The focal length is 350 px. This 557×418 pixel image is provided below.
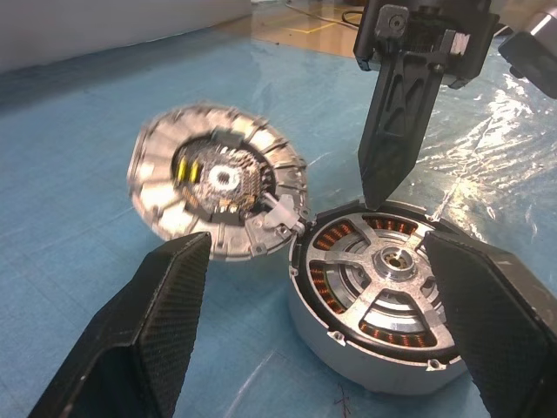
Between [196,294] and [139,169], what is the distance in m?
0.089

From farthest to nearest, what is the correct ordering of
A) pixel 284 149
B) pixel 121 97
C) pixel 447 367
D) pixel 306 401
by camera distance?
pixel 121 97 > pixel 284 149 > pixel 306 401 > pixel 447 367

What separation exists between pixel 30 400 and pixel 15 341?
36mm

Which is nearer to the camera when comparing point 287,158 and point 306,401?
point 306,401

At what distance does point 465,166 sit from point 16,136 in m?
0.434

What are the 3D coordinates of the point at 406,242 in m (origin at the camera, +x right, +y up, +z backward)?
(0.061, -0.015, -0.165)

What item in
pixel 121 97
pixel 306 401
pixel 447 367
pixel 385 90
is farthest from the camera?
pixel 121 97

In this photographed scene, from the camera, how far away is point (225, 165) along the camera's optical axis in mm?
170

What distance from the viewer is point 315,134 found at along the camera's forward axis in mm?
330

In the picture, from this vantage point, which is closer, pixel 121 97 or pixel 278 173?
pixel 278 173

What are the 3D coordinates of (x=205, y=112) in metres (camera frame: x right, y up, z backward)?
(-0.038, 0.051, -0.174)

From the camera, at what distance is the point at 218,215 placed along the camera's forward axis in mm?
161

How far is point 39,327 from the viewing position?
0.564ft

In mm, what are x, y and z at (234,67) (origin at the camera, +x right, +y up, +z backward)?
(-69, 217, -510)

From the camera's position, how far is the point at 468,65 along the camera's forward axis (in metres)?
0.149

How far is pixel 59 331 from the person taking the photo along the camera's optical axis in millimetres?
170

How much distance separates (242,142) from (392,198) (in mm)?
130

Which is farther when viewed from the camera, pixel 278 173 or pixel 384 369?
pixel 278 173

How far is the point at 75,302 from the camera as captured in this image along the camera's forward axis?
0.601 feet

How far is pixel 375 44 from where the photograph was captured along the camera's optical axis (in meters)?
0.159

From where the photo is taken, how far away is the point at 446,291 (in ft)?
0.298

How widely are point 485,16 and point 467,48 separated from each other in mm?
14

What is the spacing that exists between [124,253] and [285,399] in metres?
0.131
